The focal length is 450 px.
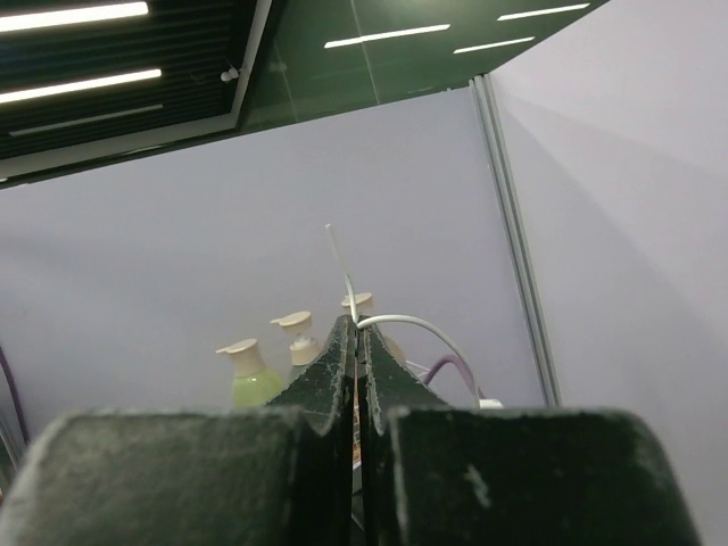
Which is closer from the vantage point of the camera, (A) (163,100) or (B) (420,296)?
(B) (420,296)

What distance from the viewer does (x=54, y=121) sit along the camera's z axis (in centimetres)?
328.2

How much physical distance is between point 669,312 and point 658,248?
0.354 feet

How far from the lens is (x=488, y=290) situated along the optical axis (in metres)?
0.950

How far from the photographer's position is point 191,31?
2.576 metres

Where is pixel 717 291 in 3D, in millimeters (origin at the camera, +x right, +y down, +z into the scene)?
(507, 26, 628)

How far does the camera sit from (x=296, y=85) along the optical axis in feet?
7.984

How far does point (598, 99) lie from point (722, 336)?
0.397m

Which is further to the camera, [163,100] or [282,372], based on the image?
[163,100]

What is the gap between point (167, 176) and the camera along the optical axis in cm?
74.4

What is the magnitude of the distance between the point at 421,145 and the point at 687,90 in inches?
17.03

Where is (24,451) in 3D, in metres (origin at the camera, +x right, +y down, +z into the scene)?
(-0.537, 0.282, 0.700)

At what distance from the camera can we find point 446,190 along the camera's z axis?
89.9 cm

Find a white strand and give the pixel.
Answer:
[397, 319]

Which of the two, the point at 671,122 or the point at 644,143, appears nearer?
the point at 671,122

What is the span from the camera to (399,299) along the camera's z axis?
34.90 inches

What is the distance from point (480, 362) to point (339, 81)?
1.459m

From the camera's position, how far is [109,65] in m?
2.703
